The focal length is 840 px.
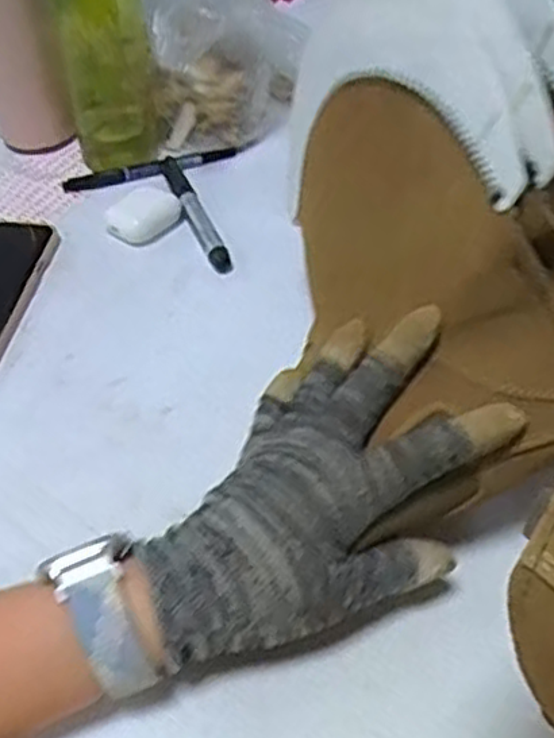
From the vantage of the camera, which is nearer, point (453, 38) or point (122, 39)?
point (453, 38)

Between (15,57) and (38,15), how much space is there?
0.043 meters

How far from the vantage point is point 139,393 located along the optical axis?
0.519 meters

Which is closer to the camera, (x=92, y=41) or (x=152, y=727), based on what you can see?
(x=152, y=727)

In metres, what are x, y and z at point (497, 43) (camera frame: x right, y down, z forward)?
(0.090, -0.133, 0.362)

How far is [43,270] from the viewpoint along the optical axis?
59.9 centimetres

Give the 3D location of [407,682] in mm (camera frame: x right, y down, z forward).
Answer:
(59, 142, 373)

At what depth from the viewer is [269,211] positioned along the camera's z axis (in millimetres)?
644

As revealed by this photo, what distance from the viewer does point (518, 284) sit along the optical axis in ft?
1.222

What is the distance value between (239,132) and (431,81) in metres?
0.357

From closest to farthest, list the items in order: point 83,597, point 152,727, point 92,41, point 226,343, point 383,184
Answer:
1. point 83,597
2. point 152,727
3. point 383,184
4. point 226,343
5. point 92,41

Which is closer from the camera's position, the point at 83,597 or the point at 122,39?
the point at 83,597

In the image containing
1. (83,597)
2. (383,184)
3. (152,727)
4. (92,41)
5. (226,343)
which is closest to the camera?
(83,597)

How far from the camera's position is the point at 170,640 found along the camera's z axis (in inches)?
13.05

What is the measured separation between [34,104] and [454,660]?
558 millimetres

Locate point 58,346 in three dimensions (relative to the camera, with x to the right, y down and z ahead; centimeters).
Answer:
(-14.3, -1.5, 54.3)

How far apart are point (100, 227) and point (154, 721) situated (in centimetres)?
38.8

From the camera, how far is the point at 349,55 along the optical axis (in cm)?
42.0

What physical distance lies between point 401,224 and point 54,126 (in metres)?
0.425

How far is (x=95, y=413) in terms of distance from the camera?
50.6 cm

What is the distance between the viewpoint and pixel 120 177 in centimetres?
67.6

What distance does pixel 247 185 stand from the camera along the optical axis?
0.672 m
